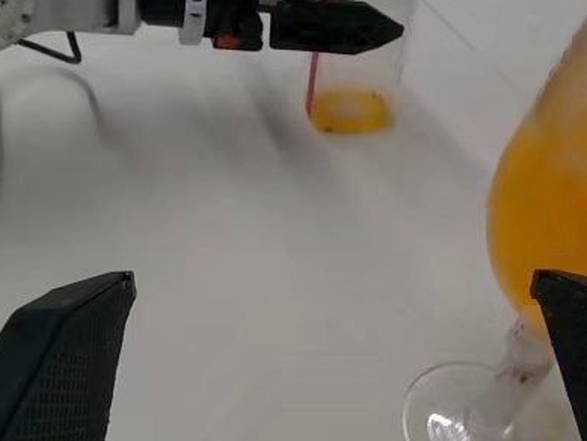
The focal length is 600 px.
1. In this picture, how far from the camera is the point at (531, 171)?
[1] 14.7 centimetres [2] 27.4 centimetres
[1] 14.7 centimetres
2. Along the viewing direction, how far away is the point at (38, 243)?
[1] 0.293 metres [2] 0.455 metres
[1] 0.293 metres
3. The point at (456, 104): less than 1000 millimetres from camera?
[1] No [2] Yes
[2] Yes
